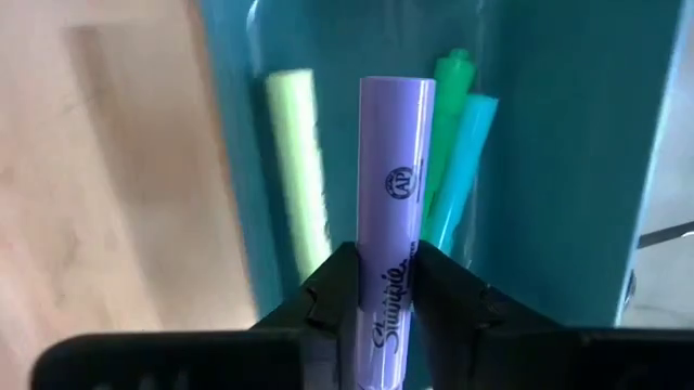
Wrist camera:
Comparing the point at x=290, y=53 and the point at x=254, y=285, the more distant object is the point at x=254, y=285.
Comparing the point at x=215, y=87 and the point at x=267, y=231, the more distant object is the point at x=267, y=231.
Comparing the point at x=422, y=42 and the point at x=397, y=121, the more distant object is the point at x=422, y=42.
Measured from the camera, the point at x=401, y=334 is 9 centimetres away.
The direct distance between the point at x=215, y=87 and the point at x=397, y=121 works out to 10 centimetres.
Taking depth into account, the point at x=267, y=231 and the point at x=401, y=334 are 10 centimetres apart.
